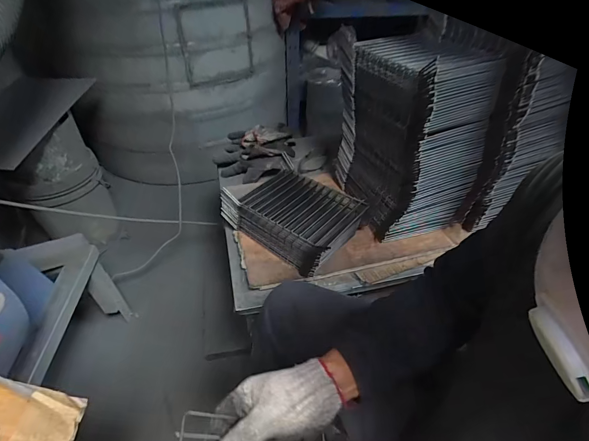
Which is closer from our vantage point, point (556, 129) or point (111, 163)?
point (556, 129)

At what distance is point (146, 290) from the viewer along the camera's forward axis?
1.299 metres

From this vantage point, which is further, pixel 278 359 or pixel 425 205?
pixel 425 205

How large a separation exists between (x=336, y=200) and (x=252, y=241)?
0.229 meters

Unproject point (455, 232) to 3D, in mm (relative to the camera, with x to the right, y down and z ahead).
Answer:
(409, 30, 841)

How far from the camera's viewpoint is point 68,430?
29.3 centimetres

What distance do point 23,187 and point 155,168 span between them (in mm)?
635

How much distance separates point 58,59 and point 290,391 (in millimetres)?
1574

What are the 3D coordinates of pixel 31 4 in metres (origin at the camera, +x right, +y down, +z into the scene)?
(-0.882, -0.724, 1.108)

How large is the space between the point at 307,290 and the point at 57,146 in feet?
3.425

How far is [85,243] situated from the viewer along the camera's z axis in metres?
0.973

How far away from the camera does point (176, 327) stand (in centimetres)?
128.0

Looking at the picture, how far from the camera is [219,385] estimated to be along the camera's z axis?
1187 mm

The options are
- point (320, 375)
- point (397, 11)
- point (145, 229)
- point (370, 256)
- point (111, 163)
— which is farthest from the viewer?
point (397, 11)

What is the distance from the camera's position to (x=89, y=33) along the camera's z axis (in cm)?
118.2

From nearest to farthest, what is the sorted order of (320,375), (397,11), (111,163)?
(320,375) → (111,163) → (397,11)

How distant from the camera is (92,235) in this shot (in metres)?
1.375

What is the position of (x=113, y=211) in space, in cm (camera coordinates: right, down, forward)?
(-76.6, -3.7, 139.4)

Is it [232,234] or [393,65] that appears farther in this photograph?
[232,234]

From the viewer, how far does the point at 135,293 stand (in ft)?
4.158

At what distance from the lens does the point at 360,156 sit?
837 millimetres

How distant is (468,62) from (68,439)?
784mm

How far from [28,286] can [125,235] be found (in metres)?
0.683
